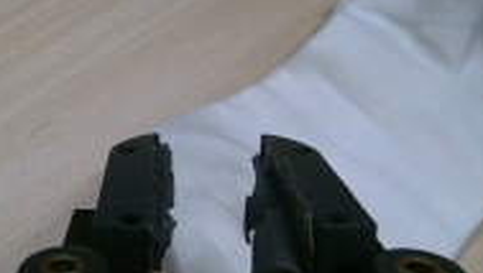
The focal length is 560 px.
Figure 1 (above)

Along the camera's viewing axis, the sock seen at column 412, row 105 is twenty-one centimetres out.
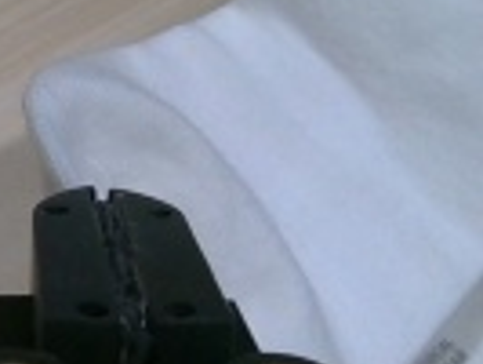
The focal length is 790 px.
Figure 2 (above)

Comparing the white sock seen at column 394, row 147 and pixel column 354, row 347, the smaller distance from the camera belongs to pixel column 354, row 347.
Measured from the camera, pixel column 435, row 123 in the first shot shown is twenty-one centimetres away.
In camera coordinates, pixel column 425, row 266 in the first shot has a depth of eight centimetres.
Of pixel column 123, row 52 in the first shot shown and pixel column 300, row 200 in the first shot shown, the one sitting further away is pixel column 123, row 52 in the first shot shown.
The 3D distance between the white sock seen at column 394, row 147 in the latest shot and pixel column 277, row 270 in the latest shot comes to six centimetres.
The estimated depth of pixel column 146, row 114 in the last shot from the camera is fifteen centimetres.
